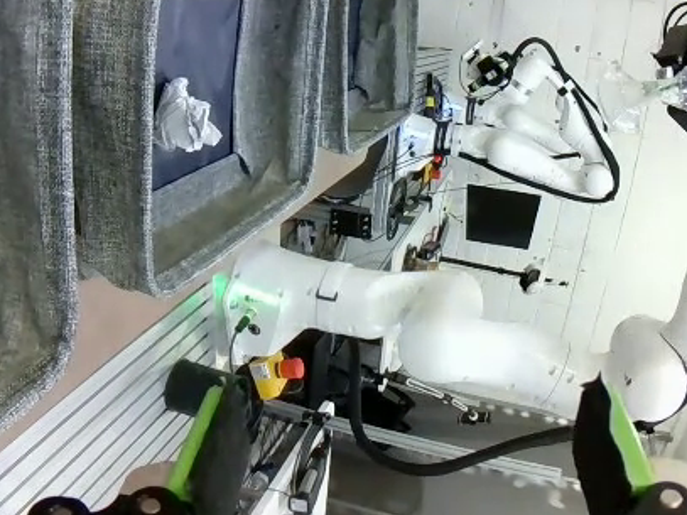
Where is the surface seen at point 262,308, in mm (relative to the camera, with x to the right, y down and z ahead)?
(-127, 79, 951)

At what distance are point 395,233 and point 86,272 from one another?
6.079 ft

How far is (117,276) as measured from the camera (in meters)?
0.369

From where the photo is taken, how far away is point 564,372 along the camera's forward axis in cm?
80.9

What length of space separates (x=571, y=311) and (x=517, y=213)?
110.4 centimetres

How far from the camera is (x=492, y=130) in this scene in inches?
78.39

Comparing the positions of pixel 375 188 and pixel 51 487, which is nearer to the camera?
pixel 51 487

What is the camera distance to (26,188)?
0.270 metres

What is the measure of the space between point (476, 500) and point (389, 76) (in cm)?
331.8

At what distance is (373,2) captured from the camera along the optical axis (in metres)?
0.841

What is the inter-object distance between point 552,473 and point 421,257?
2.083m

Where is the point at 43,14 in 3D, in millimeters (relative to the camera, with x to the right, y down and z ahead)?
(-133, -105, 232)

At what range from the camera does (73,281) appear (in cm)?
28.4

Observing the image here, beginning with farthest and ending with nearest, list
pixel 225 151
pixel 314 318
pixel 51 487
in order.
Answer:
pixel 314 318
pixel 51 487
pixel 225 151

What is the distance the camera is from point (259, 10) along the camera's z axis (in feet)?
1.786

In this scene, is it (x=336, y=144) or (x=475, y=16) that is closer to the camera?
(x=336, y=144)

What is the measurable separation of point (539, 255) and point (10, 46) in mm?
3616

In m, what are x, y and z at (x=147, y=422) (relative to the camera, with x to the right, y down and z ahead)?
(-0.278, 0.234, 0.816)

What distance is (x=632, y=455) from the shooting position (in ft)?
0.347

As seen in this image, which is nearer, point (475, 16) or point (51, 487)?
point (51, 487)

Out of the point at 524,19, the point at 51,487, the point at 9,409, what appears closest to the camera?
the point at 9,409

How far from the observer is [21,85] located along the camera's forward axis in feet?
0.813

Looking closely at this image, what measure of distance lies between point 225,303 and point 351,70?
407 millimetres
